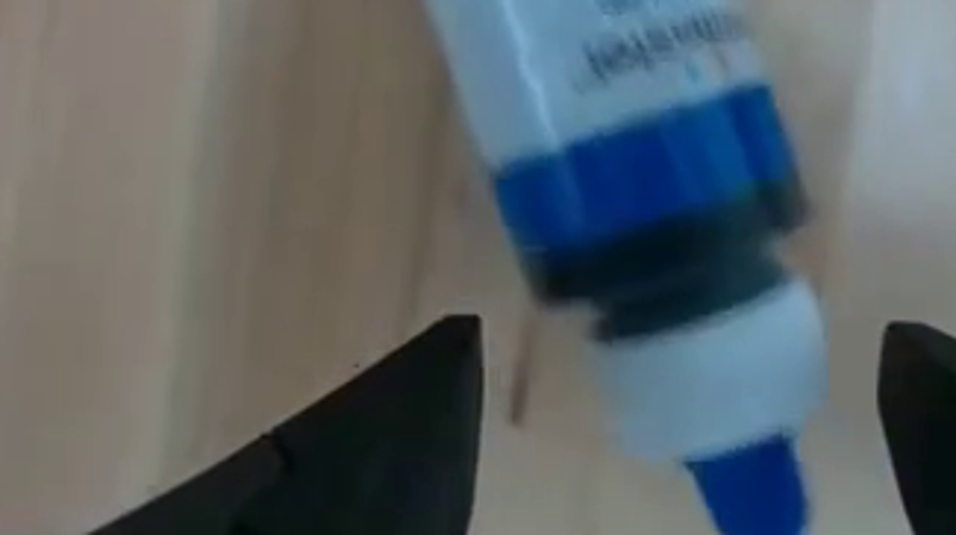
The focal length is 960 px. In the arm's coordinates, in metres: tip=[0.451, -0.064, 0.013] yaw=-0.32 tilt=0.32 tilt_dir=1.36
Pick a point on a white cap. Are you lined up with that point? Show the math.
White cap: at (707, 383)
Going straight down, the gripper lands at: (688, 358)
Gap right in the picture ≈ 0.001 m
Gap up in the picture ≈ -0.001 m
Picture right, in the arm's axes = (cos(yaw), sin(yaw)) = (cos(-0.32), sin(-0.32)) = (0.949, -0.315)
Picture up, in the arm's axes = (-sin(yaw), cos(yaw)) = (0.315, 0.949)
Move = gap right · picture right + gap up · picture up = 0.001 · (0.949, -0.315) + (-0.001) · (0.315, 0.949) = (0.001, -0.001) m
Target = tip + move = (0.451, -0.064) + (0.001, -0.001) = (0.452, -0.065) m
Length of the move = √(0.001² + (-0.001)²) = 0.001 m
Lined up (within 0.02 m)? 0.001 < 0.02, so yes
